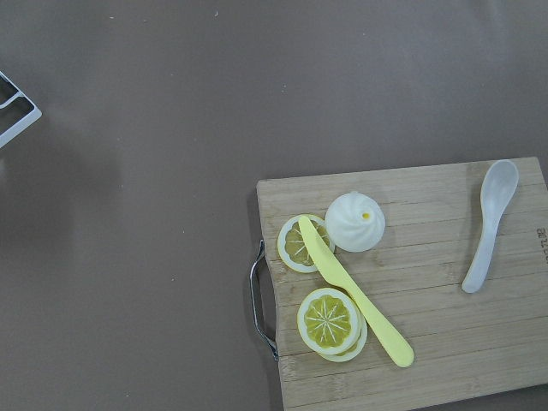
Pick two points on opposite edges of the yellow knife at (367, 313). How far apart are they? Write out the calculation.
Physical size ≈ 16.8 cm
Endpoints: (299, 227), (409, 365)
Apparent size = sqrt((409 - 299)^2 + (365 - 227)^2) = 176 px
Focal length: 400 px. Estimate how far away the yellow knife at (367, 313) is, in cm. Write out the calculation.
Depth = focal length * physical size / apparent size = 400 * 16.8 / 176 = 38.2 cm
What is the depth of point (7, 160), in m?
0.401
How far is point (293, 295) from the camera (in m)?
0.386
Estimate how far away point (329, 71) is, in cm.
47.5
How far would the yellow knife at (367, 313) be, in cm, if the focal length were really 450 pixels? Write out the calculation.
Depth = focal length * physical size / apparent size = 450 * 16.8 / 176 = 43.0 cm
